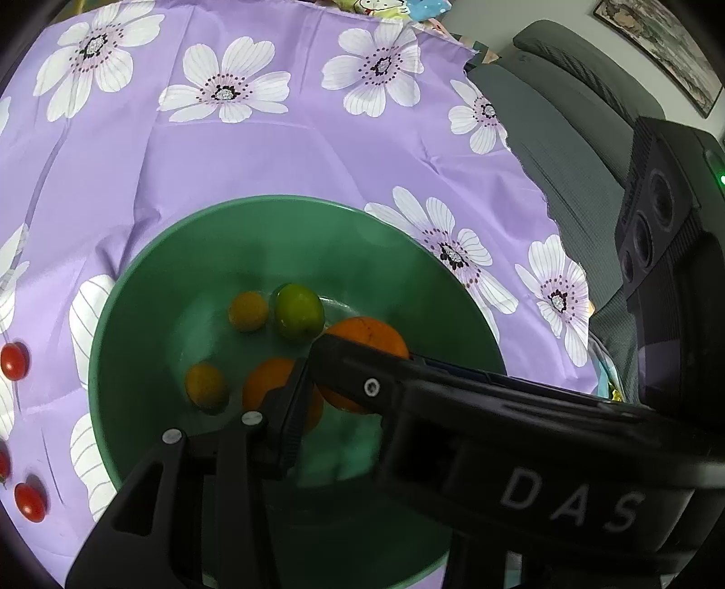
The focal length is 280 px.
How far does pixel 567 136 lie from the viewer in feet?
1.49

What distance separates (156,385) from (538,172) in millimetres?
667

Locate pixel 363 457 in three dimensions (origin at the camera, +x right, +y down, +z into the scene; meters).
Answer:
(0.000, 0.100, 0.153)

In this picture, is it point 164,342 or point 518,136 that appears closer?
point 164,342

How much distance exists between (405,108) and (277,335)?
551mm

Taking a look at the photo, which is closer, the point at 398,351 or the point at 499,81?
the point at 398,351

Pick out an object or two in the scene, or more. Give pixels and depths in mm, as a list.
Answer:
- green bowl (150, 281): 102 mm
- green fruit (299, 311): 169 mm
- grey sofa (567, 150): 450 mm

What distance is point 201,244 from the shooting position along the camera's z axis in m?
0.13

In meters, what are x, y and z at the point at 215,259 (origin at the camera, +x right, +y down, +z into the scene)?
(-0.086, -0.021, 0.144)

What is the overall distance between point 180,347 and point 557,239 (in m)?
0.59

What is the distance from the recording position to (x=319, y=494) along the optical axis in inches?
5.12

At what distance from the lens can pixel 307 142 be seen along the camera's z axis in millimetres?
339

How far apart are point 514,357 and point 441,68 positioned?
618mm

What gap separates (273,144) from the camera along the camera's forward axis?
11.93 inches

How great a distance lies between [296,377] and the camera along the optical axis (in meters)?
0.10

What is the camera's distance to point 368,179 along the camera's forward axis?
13.83 inches

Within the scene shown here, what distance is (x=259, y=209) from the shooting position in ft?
0.47
